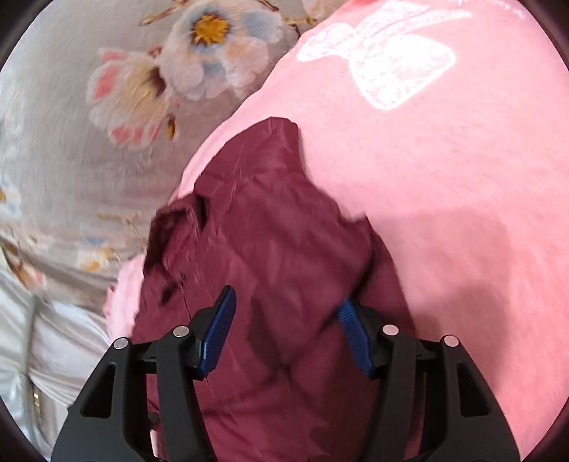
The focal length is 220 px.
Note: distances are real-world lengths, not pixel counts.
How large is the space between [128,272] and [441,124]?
2.511 feet

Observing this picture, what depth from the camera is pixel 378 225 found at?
0.13 meters

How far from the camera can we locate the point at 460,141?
0.316 ft

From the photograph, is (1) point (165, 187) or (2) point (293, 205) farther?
(1) point (165, 187)

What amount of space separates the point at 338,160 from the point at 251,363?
167 millimetres

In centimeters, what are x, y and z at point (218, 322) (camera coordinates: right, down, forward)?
(-2.9, 4.1, 8.8)

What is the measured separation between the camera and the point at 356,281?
0.348ft

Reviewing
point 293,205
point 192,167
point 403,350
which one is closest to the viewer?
point 403,350

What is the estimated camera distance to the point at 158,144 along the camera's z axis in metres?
0.35

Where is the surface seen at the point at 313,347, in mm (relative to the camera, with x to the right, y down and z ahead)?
(17, 67, 112)

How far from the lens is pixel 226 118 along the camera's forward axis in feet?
1.26

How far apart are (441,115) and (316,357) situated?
0.18 m

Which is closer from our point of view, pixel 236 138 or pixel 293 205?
pixel 293 205

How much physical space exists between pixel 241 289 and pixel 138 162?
37.2cm

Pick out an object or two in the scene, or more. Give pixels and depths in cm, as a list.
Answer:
- jacket (266, 248): 14.8 cm
- pink blanket (444, 195): 10.0 cm

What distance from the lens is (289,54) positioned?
297 millimetres

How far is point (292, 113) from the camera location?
22.8 centimetres

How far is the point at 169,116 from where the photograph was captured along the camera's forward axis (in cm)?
31.6
